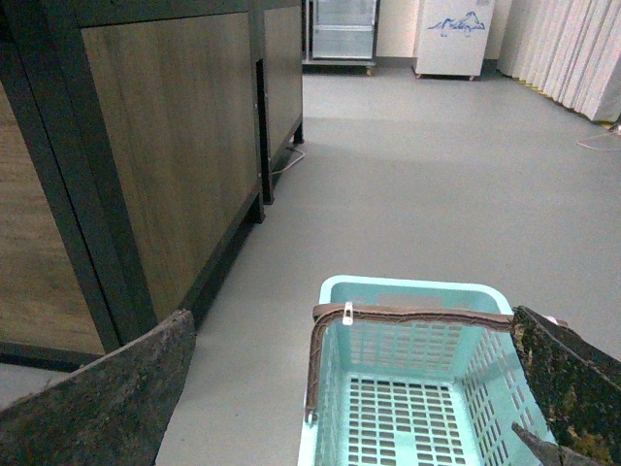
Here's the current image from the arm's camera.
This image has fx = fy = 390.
- Give the depth of the basket at x=408, y=389 relative to the camera.
- about 27.0 in
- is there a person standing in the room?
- no
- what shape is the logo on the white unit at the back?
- mountain peaks
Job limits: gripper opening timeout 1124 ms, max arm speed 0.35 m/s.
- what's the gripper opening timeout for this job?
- 1124 ms
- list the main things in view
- basket, wood panels, white units, grey floor, gripper fingers
